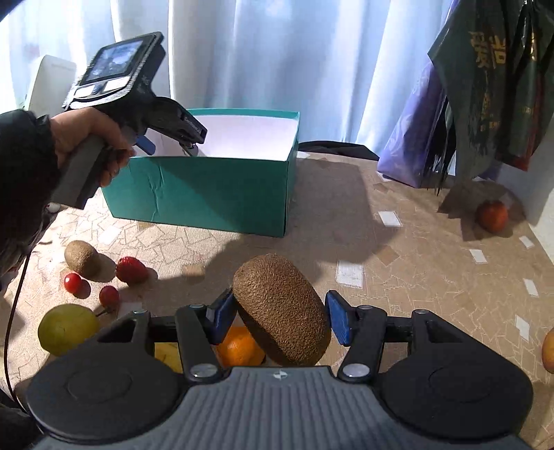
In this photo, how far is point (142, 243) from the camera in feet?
1.058

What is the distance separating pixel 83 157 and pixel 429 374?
0.244 m

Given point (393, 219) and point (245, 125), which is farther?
point (245, 125)

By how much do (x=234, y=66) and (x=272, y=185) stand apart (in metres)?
0.403

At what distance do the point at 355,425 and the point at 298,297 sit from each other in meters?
0.085

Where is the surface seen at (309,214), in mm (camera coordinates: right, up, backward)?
(43, 29, -381)

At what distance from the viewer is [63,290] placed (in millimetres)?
249

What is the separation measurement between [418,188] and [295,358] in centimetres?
46.7

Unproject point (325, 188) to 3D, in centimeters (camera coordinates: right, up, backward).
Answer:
(7.9, 7.7, -43.5)

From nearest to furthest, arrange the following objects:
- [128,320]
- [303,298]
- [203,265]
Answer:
[128,320]
[303,298]
[203,265]

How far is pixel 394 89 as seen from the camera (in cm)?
49.7

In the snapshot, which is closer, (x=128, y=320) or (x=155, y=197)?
(x=128, y=320)

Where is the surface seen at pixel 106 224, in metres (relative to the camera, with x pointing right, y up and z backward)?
(-0.279, 0.015, -0.350)

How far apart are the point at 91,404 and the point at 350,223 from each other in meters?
0.368

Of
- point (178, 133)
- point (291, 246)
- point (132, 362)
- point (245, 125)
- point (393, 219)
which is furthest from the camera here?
point (245, 125)

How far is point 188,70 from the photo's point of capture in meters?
0.483

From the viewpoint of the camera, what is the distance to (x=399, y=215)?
390mm

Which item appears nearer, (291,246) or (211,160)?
(211,160)

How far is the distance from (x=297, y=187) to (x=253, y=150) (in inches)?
4.78

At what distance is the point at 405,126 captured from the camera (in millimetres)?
380

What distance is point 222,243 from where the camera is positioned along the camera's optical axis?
33.0cm

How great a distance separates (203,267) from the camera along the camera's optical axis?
299mm

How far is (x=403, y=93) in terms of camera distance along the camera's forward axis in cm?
49.7
